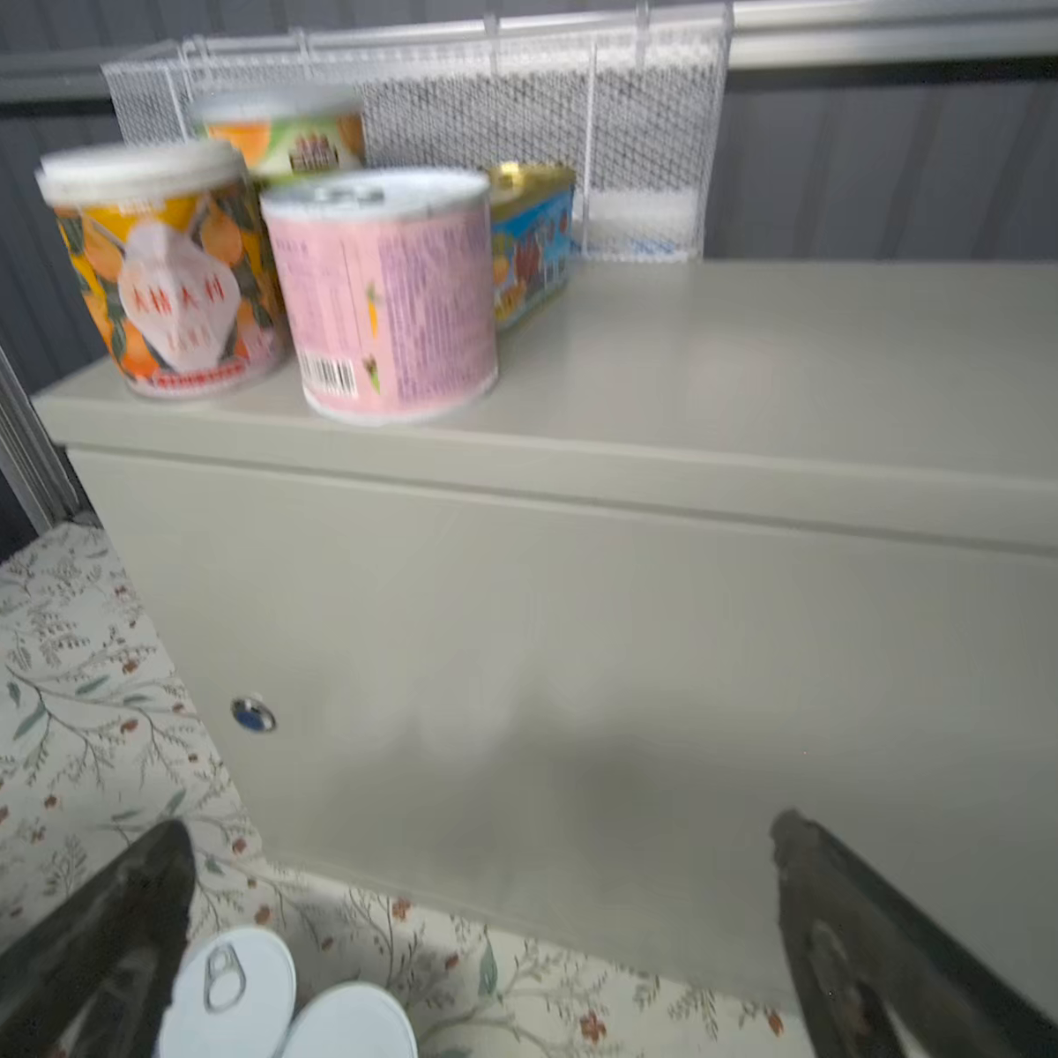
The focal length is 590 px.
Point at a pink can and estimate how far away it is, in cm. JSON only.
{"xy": [381, 236], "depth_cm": 17.2}
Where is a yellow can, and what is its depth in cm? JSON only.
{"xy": [158, 211], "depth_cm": 19.1}
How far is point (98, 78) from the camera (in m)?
0.49
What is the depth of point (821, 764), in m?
0.23
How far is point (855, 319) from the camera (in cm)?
25.3
